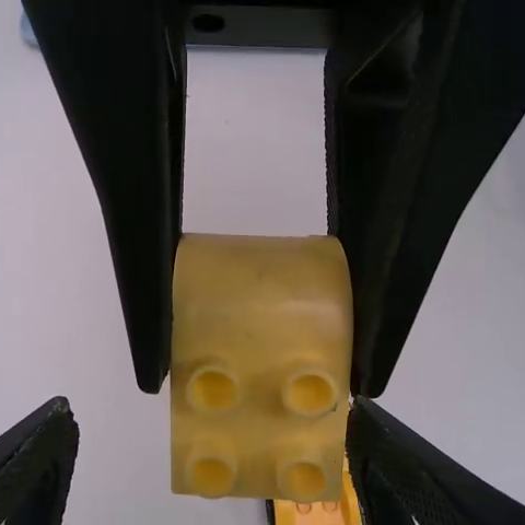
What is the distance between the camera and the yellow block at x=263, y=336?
approx. 7.3 centimetres

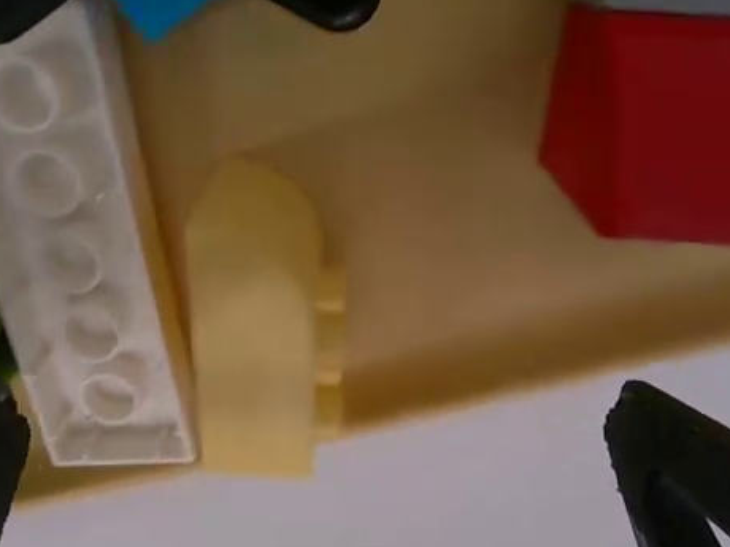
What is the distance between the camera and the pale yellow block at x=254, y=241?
approx. 9.5 centimetres

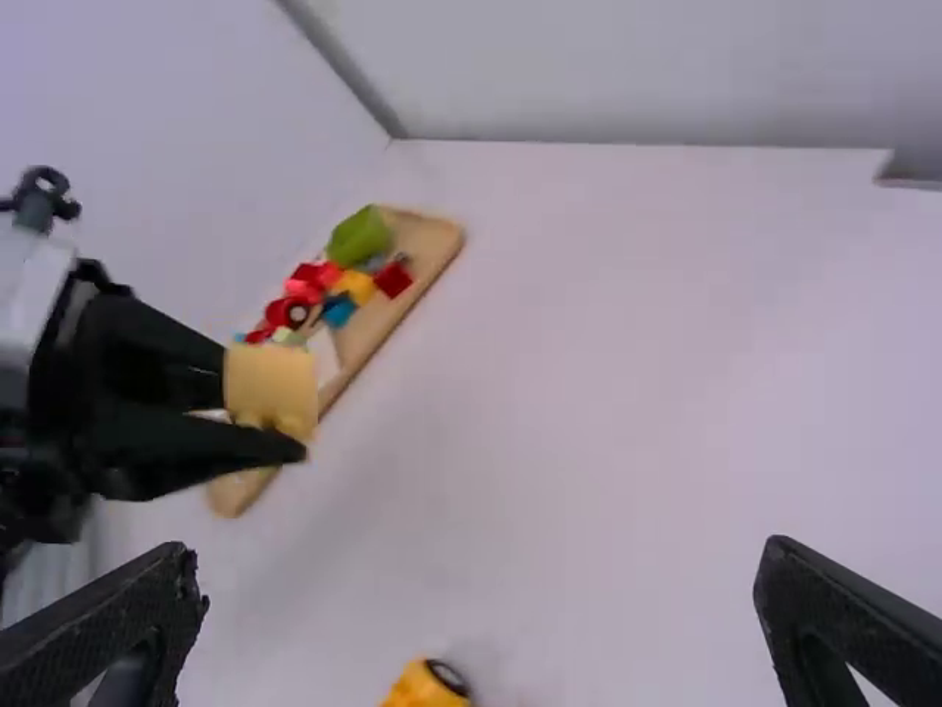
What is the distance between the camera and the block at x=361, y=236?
approx. 65.1 centimetres

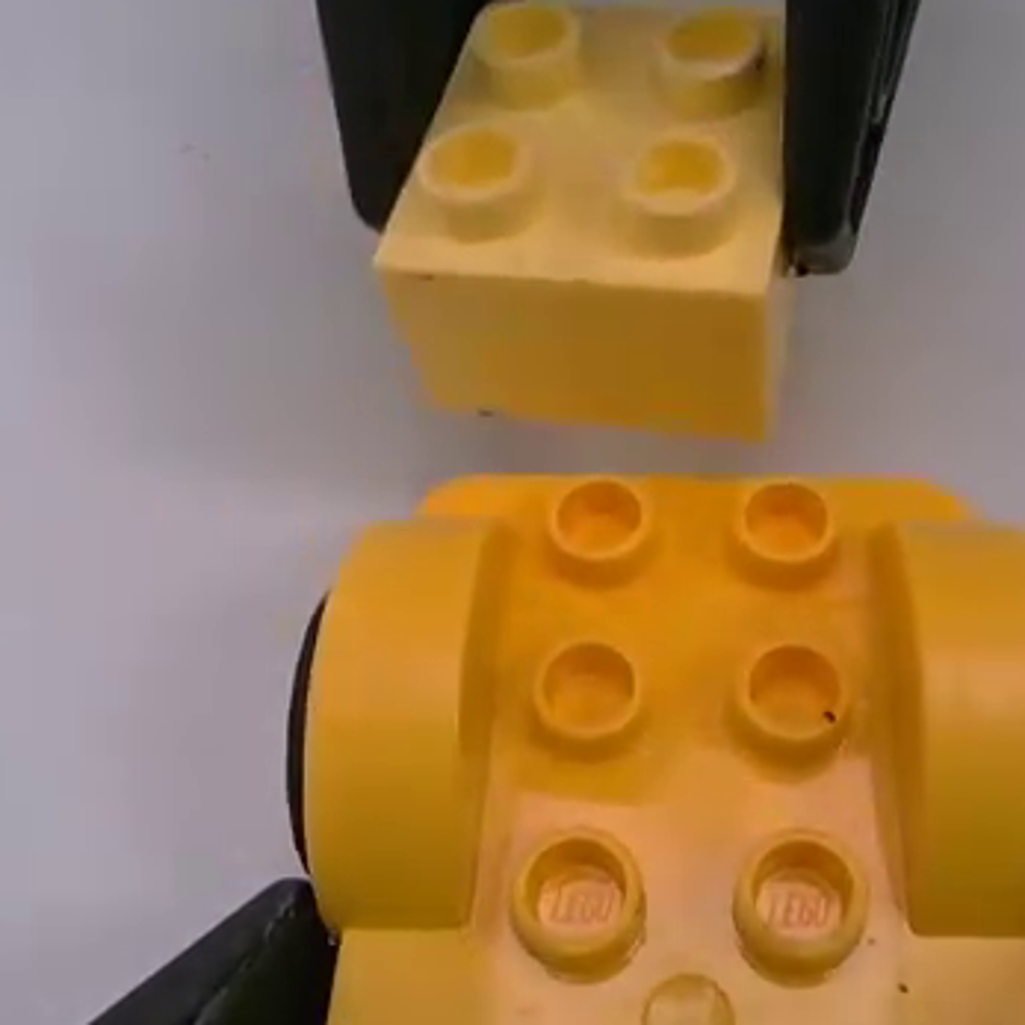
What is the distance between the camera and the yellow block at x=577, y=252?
approx. 9.4 centimetres

